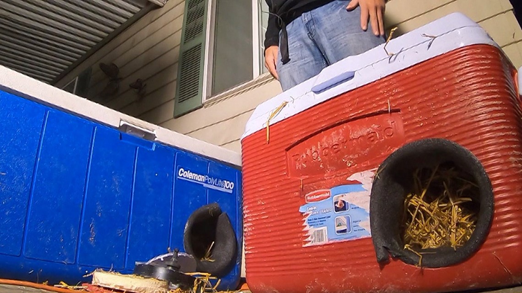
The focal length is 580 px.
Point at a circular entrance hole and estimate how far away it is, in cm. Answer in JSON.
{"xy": [431, 204], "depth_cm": 103.7}
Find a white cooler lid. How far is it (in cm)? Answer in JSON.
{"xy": [372, 67], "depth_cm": 111.9}
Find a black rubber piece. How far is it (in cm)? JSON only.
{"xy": [398, 190], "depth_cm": 102.8}
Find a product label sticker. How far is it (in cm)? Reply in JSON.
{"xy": [339, 211], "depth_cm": 109.9}
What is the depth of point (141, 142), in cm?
138.5
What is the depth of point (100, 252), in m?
1.232
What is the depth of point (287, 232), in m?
1.179
